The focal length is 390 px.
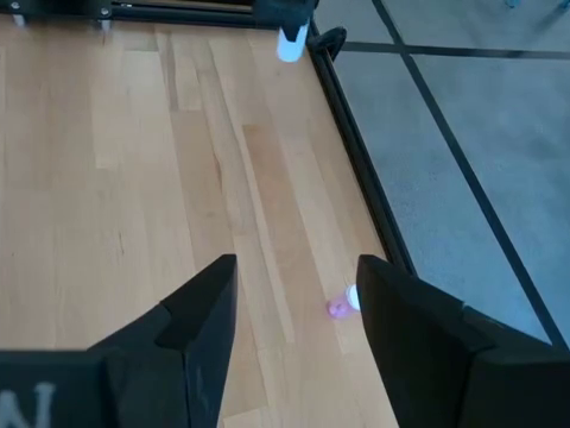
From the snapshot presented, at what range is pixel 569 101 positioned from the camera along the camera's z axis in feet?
8.442

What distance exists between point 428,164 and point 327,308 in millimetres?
1623

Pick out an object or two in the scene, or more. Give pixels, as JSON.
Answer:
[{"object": "pink bottle", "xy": [340, 306]}]

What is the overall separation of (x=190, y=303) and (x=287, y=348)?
1.177 feet

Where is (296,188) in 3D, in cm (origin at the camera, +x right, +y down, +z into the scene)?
(1.4, -3.4, 50.6)

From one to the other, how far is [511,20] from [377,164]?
6.496 feet

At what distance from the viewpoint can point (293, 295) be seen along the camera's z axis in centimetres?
43.8

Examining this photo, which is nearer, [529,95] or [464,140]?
[464,140]

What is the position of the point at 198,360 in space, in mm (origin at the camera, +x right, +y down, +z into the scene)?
(-16, 27, 70)

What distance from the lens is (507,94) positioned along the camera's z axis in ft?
7.827

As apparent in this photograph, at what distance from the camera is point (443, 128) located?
205.0 cm

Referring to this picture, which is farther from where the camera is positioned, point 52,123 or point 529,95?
point 529,95

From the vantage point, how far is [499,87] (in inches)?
94.18

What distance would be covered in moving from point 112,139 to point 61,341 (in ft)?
0.776

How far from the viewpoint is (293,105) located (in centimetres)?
57.0

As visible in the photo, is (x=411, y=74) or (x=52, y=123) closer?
(x=52, y=123)

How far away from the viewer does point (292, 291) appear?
440 millimetres

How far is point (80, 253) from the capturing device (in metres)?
0.380
